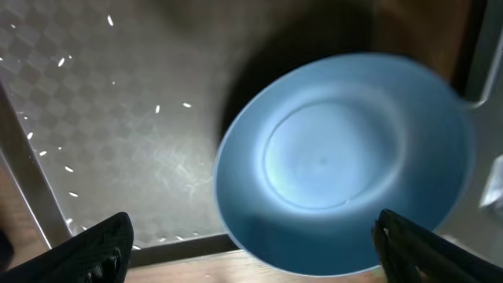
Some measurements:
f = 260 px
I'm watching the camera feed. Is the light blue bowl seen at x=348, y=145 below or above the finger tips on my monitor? Above.
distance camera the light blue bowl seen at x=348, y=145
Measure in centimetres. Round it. 25 cm.
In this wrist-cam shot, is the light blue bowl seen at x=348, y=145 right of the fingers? Yes.
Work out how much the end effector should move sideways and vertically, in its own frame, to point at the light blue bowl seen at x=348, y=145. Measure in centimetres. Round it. Right: 10 cm, down: 4 cm.
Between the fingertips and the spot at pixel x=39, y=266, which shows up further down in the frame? The spot at pixel x=39, y=266.
